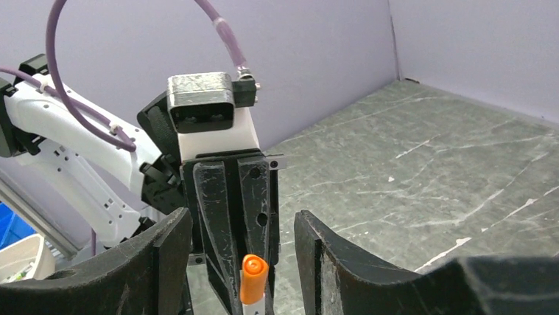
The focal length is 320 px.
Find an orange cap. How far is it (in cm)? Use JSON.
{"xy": [255, 265], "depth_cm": 15.1}
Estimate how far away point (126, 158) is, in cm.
36.7
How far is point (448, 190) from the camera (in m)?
0.538
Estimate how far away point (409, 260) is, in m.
0.471
